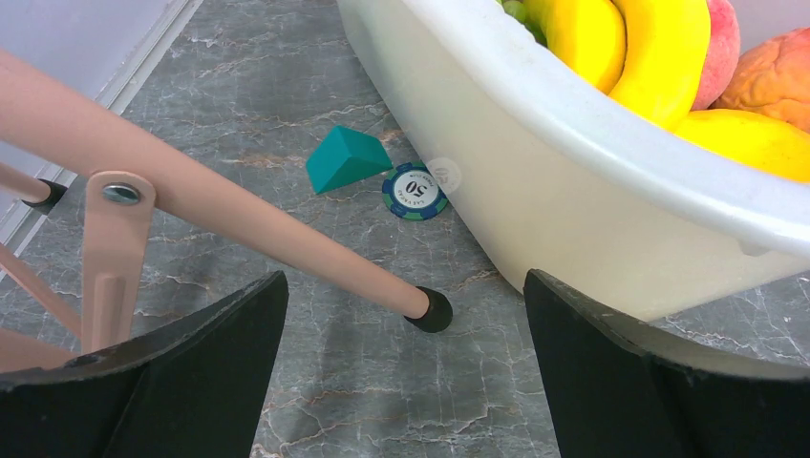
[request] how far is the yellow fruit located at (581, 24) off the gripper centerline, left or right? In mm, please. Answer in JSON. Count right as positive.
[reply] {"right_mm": 84}
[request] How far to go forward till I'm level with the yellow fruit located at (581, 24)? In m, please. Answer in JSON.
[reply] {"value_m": 0.120}
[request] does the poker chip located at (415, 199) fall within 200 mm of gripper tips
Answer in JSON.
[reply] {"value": true}
